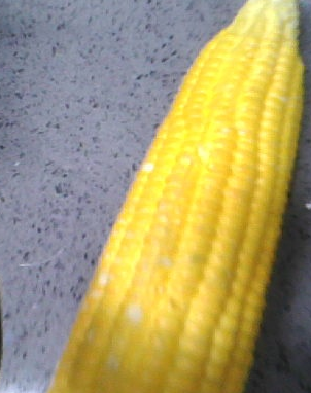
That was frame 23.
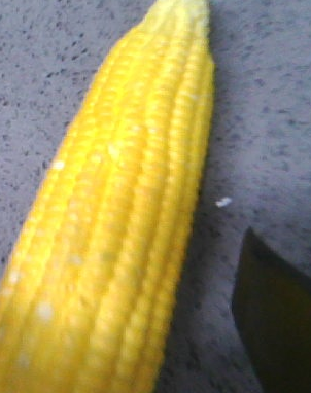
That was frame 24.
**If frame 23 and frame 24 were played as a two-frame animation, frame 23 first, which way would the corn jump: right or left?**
Left

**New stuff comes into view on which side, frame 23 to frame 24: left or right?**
Right

